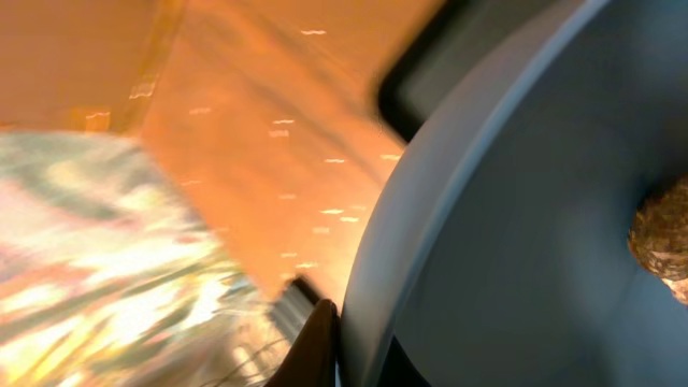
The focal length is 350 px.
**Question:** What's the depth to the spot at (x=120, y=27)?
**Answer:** 43.2cm.

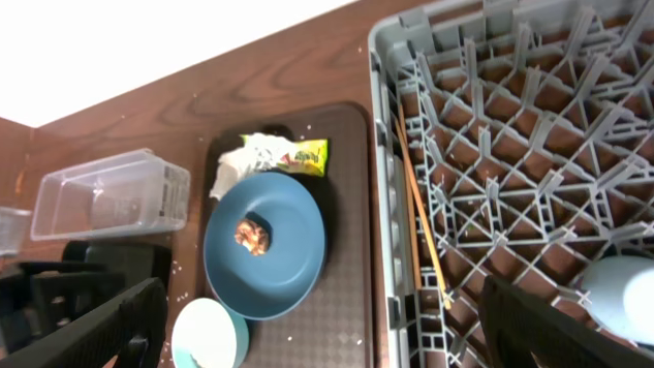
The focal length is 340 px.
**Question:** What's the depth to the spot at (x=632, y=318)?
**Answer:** 24.8cm.

